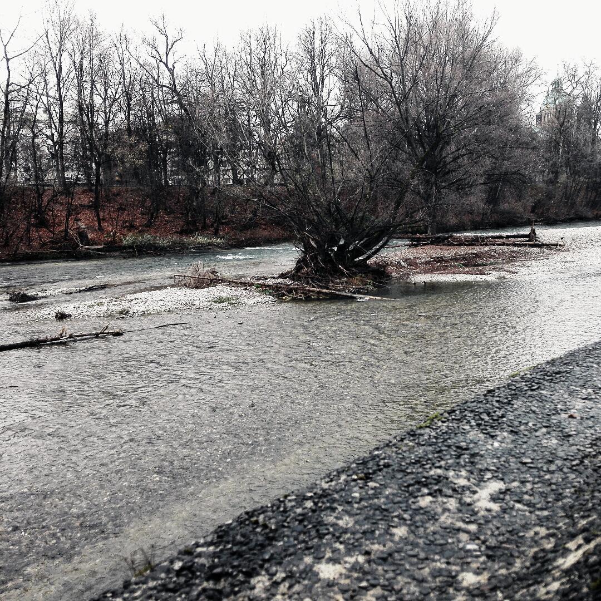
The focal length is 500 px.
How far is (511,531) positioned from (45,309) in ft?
37.7

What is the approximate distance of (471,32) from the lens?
81.7 feet

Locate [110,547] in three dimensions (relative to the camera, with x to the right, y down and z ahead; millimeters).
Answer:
(-1166, 1514, 3045)

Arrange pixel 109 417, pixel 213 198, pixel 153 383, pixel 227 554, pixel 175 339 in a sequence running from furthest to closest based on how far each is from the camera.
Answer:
pixel 213 198 → pixel 175 339 → pixel 153 383 → pixel 109 417 → pixel 227 554

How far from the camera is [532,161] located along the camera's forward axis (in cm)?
3356

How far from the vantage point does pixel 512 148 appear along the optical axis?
29.2m

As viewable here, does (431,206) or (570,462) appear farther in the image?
(431,206)

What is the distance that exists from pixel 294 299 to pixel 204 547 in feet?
28.9

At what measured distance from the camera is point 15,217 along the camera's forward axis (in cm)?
3034

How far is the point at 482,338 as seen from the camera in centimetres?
736

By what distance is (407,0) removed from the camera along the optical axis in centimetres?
1980

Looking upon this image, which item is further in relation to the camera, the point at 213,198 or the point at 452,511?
the point at 213,198

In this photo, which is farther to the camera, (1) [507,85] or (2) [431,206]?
(1) [507,85]

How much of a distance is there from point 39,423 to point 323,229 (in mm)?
9446

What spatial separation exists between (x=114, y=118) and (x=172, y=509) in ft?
126

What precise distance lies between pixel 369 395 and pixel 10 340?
264 inches

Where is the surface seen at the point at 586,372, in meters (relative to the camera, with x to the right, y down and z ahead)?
(3.05, 0.77, 5.28)

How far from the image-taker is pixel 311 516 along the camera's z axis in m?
3.13

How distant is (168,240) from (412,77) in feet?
51.0

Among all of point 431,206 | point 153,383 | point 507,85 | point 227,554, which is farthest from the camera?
point 507,85

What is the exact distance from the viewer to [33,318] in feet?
35.0

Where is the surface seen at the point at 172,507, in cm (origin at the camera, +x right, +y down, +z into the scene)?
(-88, 143, 342)

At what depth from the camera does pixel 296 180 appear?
12.9 meters
